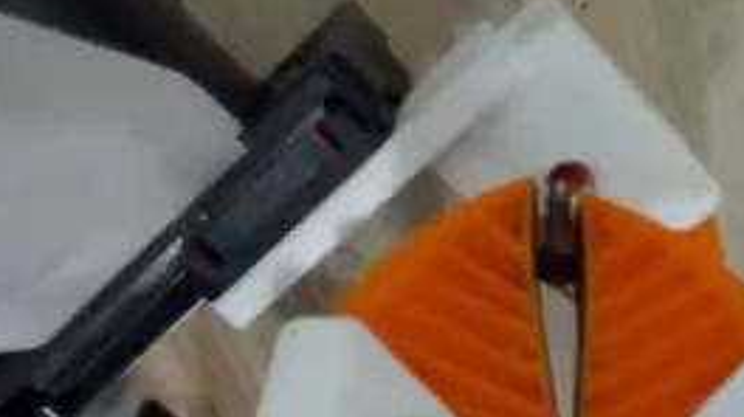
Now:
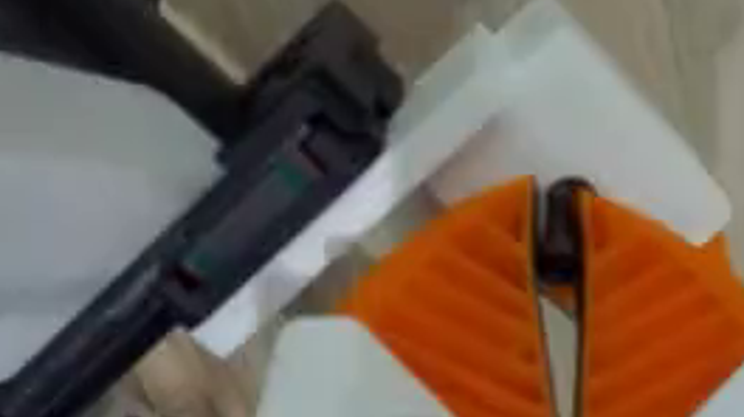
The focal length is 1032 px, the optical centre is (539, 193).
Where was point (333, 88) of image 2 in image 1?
[348, 72]
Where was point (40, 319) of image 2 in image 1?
[71, 290]
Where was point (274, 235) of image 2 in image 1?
[293, 211]
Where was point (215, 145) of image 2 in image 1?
[237, 125]
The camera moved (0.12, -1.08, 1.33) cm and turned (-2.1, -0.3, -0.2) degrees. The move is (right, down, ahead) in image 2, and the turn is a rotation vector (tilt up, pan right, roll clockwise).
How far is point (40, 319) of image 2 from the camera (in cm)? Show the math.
Match in image 1: (71, 290)
Lens distortion: small
With the camera's turn undone = (71, 290) rotated by (2.1, 0.3, 0.2) degrees = (78, 250)
Shift in y = 250 - 319 = -69 px
Pixels from centre = 250 - 193 = 57 px
Depth = (focal length · move down - pixels from centre · move ahead) / shift = (1032 · (-1.08) - 57 · 1.33) / (-69) = (-1114.56 - 75.81) / (-69) = -1190.37 / (-69) = 17.3 cm
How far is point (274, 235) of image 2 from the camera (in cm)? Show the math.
Match in image 1: (293, 211)
Lens distortion: small
With the camera's turn undone = (293, 211) rotated by (2.1, 0.3, 0.2) degrees = (299, 172)
Shift in y = 172 - 235 = -63 px
Pixels from centre = 172 - 193 = -21 px
Depth = (focal length · move down - pixels from centre · move ahead) / shift = (1032 · (-1.08) - (-21) · 1.33) / (-63) = (-1114.56 - (-27.93)) / (-63) = -1086.63 / (-63) = 17.2 cm
